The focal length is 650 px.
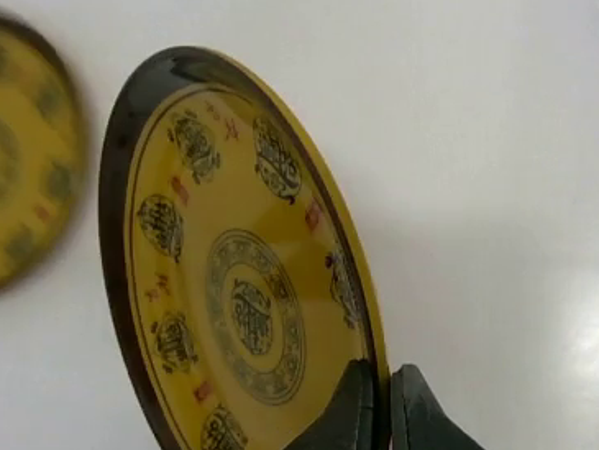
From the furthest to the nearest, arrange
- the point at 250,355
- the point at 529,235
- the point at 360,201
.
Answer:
the point at 360,201 → the point at 529,235 → the point at 250,355

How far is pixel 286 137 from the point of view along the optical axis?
153 millimetres

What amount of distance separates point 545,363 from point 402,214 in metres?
0.090

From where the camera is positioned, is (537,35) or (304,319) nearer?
(304,319)

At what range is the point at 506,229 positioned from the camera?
0.885 feet

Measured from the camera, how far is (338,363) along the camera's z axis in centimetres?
15.9

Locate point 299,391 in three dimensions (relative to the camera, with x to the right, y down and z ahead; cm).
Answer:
(0.0, 4.6, 17.5)

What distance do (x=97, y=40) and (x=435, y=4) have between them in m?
0.171

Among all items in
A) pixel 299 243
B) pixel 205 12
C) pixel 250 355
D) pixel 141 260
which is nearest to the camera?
pixel 299 243

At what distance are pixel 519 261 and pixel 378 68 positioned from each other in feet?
0.356

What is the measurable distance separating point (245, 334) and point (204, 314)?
0.021 m

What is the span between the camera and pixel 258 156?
169mm

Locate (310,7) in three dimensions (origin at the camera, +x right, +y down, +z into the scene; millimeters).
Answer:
(6, -101, 313)

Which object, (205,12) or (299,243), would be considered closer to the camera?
(299,243)

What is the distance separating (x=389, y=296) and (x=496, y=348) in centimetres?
5.2

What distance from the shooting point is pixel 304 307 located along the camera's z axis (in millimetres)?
168

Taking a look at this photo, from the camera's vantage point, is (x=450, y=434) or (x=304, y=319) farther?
(x=304, y=319)

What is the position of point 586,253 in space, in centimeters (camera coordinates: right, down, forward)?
(12.0, 1.2, 25.7)

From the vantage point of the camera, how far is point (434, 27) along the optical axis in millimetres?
292

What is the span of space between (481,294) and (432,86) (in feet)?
0.313

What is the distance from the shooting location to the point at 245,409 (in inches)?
7.87

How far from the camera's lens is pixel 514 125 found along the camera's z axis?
0.274 meters

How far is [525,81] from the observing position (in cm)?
27.5
